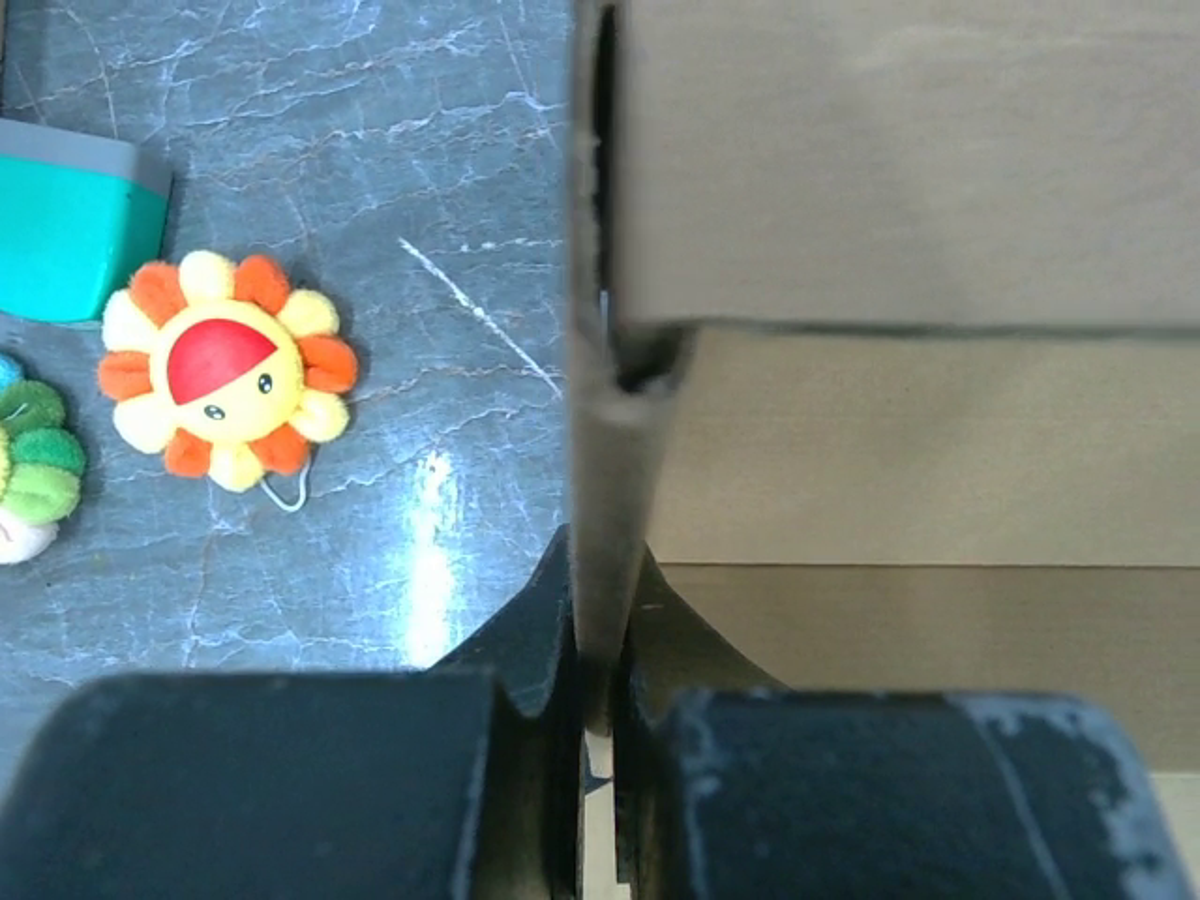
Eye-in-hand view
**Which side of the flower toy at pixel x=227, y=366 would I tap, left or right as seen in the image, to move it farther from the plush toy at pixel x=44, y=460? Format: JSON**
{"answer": "left"}

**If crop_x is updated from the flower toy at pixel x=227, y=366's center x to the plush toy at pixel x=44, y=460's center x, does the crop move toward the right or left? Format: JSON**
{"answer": "left"}

